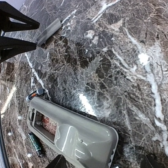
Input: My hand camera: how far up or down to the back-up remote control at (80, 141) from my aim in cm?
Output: 0.8 up
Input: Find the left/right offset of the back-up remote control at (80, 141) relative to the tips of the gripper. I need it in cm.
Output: 1.9 to the left
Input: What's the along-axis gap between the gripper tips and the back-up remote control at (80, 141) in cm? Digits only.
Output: 1.5
